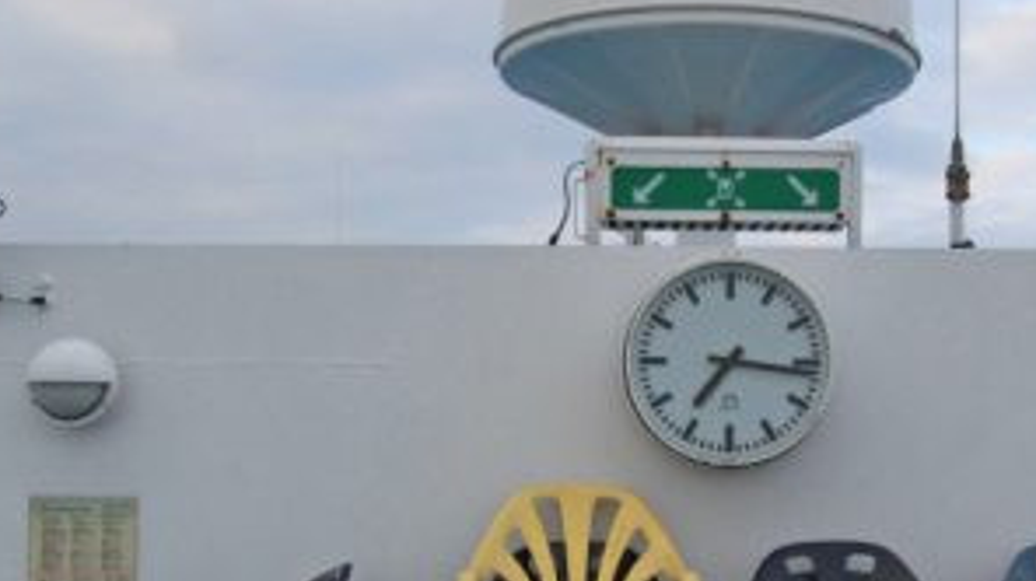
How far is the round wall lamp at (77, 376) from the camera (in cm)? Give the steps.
Edges: (23, 382), (121, 382)
Actual size ≈ 25.6 cm
Size in pixels = 121 − 23 = 98 px
Focal length ≈ 1580 px
Depth = focal length × actual size ÷ size in pixels = 1580 × 25.6 ÷ 98 = 412.7 cm
